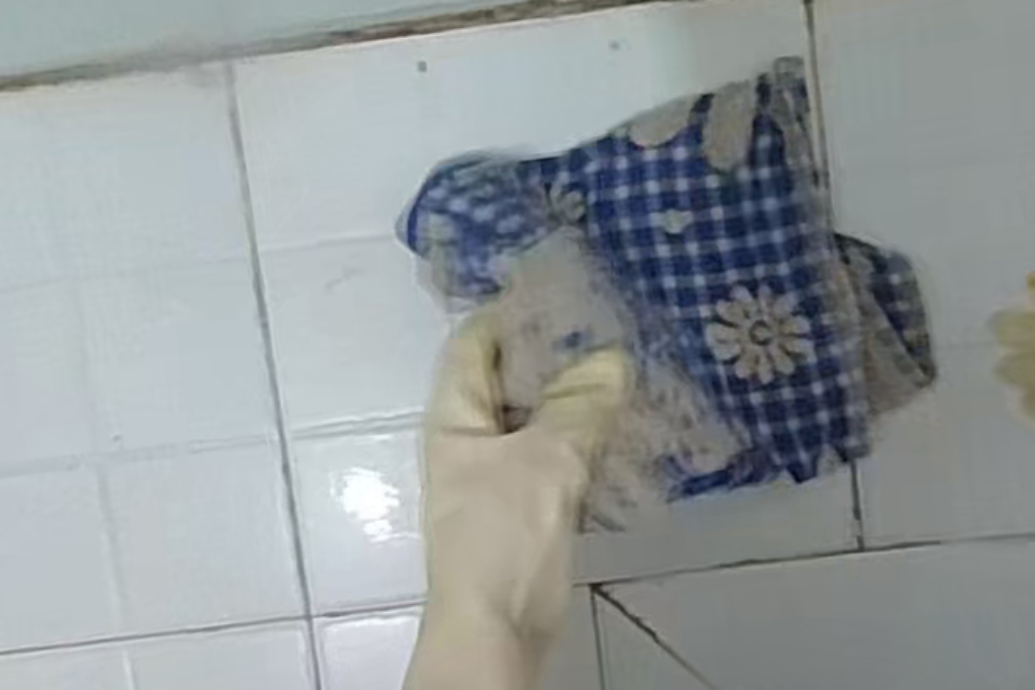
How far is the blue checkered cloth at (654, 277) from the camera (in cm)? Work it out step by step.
Edge pixels: (505, 395), (915, 270)
Physical size ≈ 19.6 cm
Size in the image = √((915 − 505)² + (395 − 270)²) = 429 px
Focal length ≈ 1110 px
Depth = focal length × physical size ÷ size in the image = 1110 × 19.6 ÷ 429 = 50.7 cm
